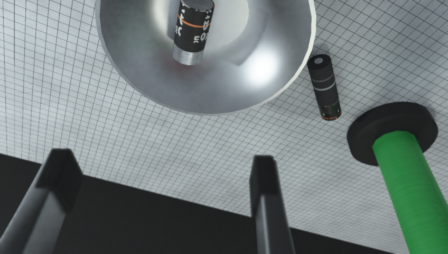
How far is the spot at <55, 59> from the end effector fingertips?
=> 9.9 inches
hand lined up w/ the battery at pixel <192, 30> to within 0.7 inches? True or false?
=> False
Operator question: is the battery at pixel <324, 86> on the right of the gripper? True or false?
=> True
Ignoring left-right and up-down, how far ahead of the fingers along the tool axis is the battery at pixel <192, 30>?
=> 6.1 inches
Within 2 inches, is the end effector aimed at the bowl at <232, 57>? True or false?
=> False
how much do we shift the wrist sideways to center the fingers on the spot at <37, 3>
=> 5.3 inches left
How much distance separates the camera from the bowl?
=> 11.5 inches
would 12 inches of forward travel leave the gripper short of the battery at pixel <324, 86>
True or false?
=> False
